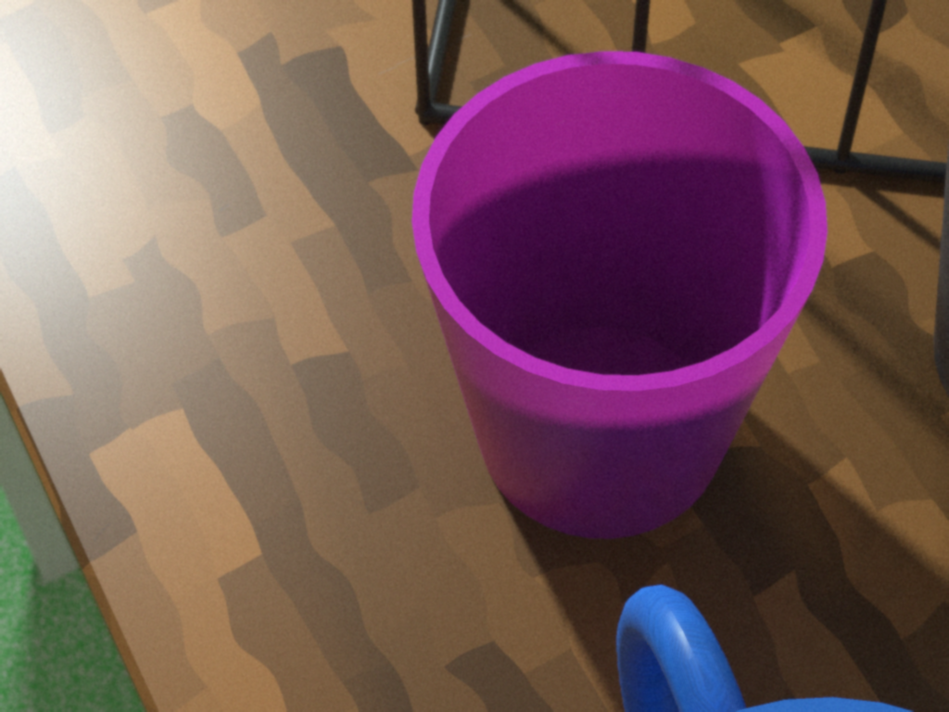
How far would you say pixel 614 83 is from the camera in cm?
38.2

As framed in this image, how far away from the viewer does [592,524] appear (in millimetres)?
406

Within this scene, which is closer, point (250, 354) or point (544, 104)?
point (544, 104)

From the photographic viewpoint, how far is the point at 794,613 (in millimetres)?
405

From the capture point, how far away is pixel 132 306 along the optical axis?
44.5 centimetres

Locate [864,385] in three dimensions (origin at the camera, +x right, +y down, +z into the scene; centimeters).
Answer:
(8.3, 0.6, 43.2)

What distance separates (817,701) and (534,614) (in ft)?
0.371

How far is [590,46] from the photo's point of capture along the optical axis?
48.1cm

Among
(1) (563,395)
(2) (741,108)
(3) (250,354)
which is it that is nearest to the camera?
(1) (563,395)

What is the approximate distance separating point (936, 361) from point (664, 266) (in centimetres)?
6.5

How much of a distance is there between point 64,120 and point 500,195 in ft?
0.425

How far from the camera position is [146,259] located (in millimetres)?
451

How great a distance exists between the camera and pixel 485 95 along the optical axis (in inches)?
14.74

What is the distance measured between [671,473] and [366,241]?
10.4 centimetres

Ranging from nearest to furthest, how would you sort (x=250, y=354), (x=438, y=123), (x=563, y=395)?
(x=563, y=395)
(x=250, y=354)
(x=438, y=123)

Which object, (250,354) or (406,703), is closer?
(406,703)

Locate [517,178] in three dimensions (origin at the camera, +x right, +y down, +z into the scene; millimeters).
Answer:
(8, -34, 393)

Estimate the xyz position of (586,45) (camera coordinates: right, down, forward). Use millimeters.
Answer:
(26, -73, 481)

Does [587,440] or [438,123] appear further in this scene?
[438,123]

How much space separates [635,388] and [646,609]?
0.038 meters

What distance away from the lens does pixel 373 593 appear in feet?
1.340

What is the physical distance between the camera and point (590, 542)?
1.358 ft

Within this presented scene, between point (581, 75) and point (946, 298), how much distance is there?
0.292 ft
